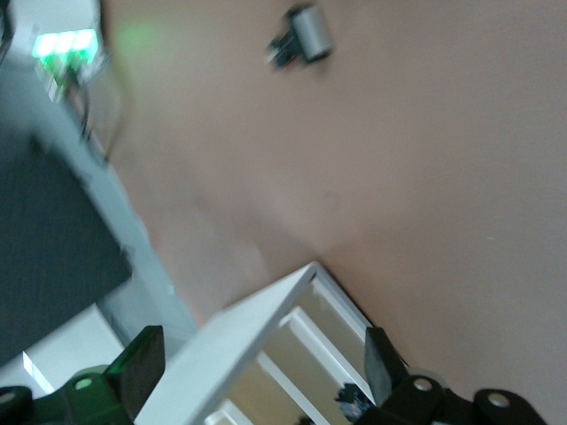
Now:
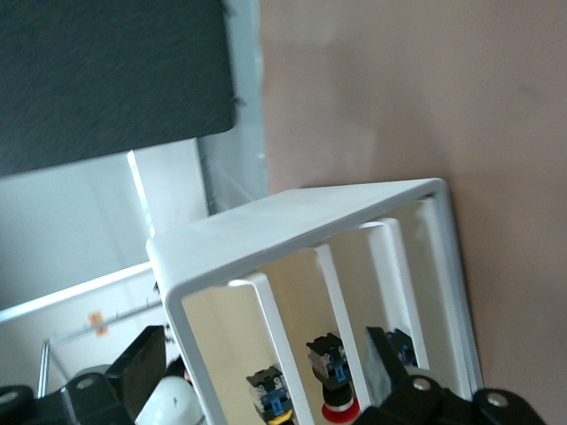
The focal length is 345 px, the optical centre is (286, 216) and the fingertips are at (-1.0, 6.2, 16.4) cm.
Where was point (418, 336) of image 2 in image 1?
[359, 379]
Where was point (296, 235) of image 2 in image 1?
[237, 356]
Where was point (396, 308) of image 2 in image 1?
[335, 367]
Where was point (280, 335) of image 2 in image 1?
out of view
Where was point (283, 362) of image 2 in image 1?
out of view
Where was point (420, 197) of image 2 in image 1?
[309, 280]
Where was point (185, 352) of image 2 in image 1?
out of view
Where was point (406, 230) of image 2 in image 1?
[312, 308]
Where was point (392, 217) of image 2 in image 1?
[296, 305]
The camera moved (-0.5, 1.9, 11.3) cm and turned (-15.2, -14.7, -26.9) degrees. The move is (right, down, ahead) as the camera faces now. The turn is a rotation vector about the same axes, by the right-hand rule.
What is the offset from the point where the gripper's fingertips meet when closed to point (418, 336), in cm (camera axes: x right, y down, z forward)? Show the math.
Same point in image 1: (359, 379)
Lens distortion: small, but there's too little parallax to triangulate reliably
Depth ≈ 33.6 cm
Right of the camera ≈ 13.0 cm
Down from the camera ≈ 11.8 cm
Offset = (right, down, depth) − fingertips = (13.0, 11.8, 33.6) − (-1.0, 6.2, 16.4) = (14.0, 5.6, 17.2) cm
Between the fingers? no
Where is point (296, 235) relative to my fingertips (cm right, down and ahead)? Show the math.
Same point in image 1: (237, 356)
Lens distortion: small, but there's too little parallax to triangulate reliably
Depth ≈ 28.9 cm
Right of the camera = (x − centre x) × depth ÷ focal length = (296 − 286) × 28.9 ÷ 345 = 0.8 cm
Down from the camera = (y − centre y) × depth ÷ focal length = (235 − 216) × 28.9 ÷ 345 = 1.6 cm
Offset = (right, down, depth) − fingertips = (0.8, 1.6, 28.9) − (-1.0, 6.2, 16.4) = (1.8, -4.6, 12.5) cm
Between the fingers? no
